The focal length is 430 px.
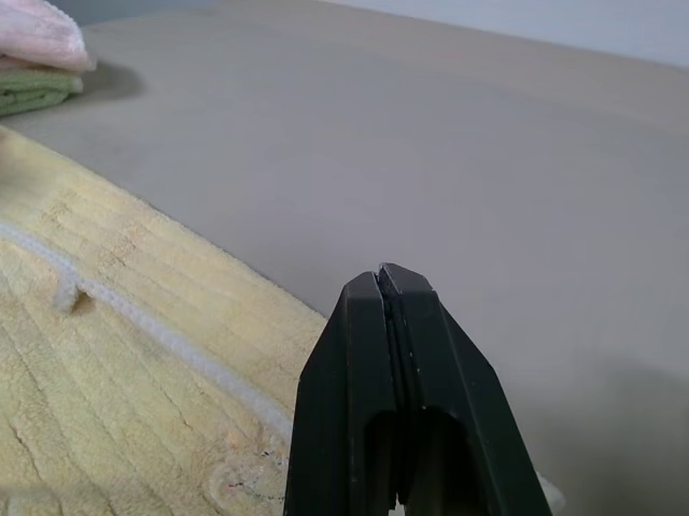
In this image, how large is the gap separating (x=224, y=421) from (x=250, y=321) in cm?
5.0

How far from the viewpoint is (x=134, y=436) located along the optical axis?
0.533ft

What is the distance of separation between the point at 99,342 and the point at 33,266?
82 millimetres

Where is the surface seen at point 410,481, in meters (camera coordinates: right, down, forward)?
(0.011, 0.034, 0.063)

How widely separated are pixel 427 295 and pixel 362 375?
0.021 metres

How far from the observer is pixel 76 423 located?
168 millimetres

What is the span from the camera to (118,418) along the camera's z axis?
0.552ft

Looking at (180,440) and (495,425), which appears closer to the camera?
(495,425)

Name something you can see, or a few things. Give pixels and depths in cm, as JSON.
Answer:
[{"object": "towel", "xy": [97, 356], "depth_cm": 19.0}]

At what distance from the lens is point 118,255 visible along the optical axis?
0.795 feet

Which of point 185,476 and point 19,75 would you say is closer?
point 185,476

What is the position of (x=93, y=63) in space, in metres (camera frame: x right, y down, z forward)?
(-0.247, -0.195, 0.422)

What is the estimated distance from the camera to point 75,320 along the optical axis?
20.5cm

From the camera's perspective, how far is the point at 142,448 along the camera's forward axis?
0.159m

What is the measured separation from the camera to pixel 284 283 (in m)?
0.228

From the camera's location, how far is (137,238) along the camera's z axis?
0.837 ft

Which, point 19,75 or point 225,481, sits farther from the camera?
point 19,75

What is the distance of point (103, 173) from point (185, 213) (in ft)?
0.317
